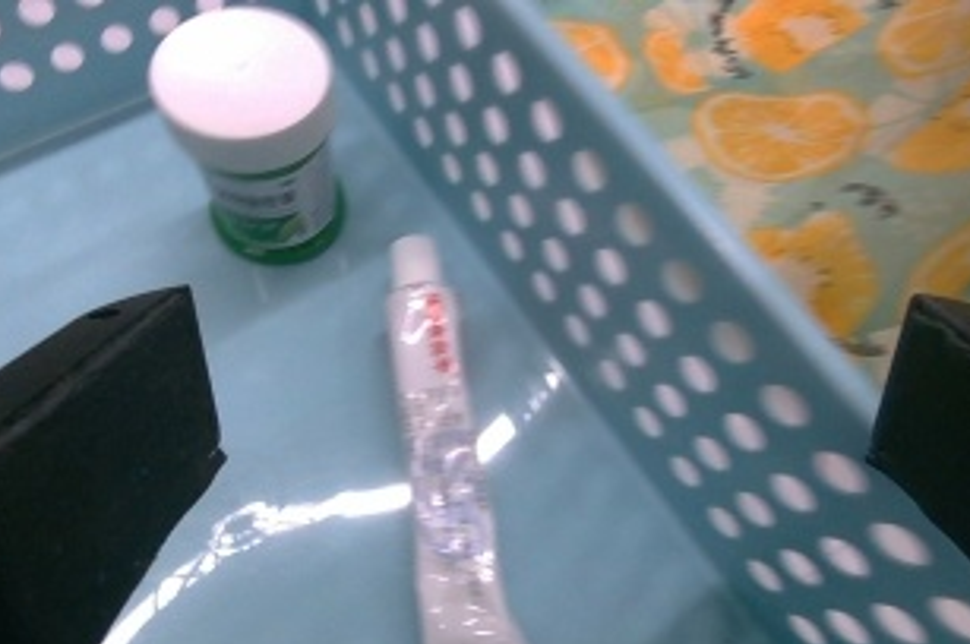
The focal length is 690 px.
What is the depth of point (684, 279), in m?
0.13
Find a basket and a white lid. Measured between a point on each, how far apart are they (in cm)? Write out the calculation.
Basket: pixel (753, 607), depth: about 17.2 cm
White lid: pixel (241, 64), depth: about 15.8 cm
Difference across the image: about 18.0 cm
Depth difference = 17.2 - 15.8 = 1.4 cm
Distance = sqrt(difference across the image^2 + depth difference^2) = sqrt(18.0^2 + 1.4^2) = 18.1 cm
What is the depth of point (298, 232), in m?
0.19
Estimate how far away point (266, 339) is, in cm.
19.4
